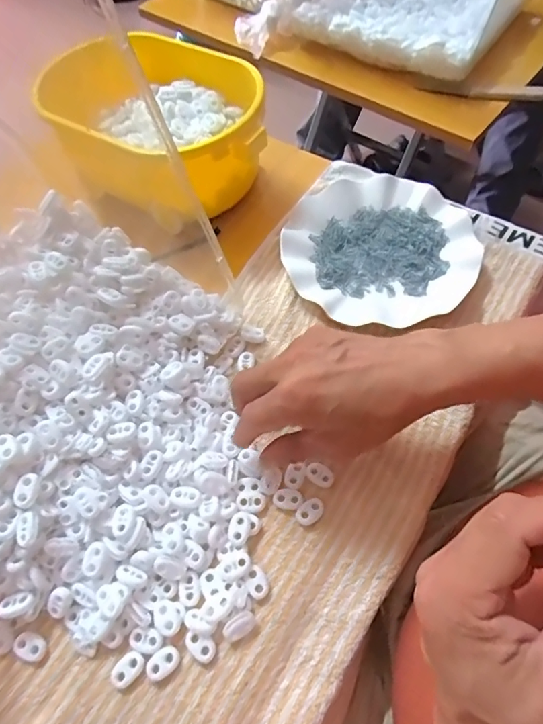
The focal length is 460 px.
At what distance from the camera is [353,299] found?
0.435 m

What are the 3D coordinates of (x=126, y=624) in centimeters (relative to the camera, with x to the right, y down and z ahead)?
(-9.9, 17.8, 31.3)

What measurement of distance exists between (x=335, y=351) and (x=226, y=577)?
0.173m

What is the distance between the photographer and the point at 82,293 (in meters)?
0.374

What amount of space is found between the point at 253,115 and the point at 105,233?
0.179 metres

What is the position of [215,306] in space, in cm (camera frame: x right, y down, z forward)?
(-4.9, -4.8, 40.4)

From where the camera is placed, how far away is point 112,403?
0.346 metres

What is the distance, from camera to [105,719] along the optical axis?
0.290 meters

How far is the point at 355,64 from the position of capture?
2.075ft

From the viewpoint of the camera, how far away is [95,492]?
32.3cm

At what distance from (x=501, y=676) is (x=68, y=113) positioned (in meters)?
0.549

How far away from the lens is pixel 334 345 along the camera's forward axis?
1.011 feet

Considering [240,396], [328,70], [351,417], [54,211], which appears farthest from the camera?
[328,70]

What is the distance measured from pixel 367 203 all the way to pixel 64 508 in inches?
15.67

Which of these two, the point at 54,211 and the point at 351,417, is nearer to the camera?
the point at 351,417

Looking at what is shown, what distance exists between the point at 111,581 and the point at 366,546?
17.9cm

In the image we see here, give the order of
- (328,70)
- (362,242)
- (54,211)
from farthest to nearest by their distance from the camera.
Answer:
(328,70)
(362,242)
(54,211)

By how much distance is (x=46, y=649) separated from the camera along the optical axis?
0.313 metres

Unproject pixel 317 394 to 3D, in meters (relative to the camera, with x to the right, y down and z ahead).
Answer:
(0.028, 0.020, 0.282)

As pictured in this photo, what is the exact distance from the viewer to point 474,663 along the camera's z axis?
0.170 m

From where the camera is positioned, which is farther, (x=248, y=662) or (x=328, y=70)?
(x=328, y=70)

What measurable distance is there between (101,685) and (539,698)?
0.867 ft
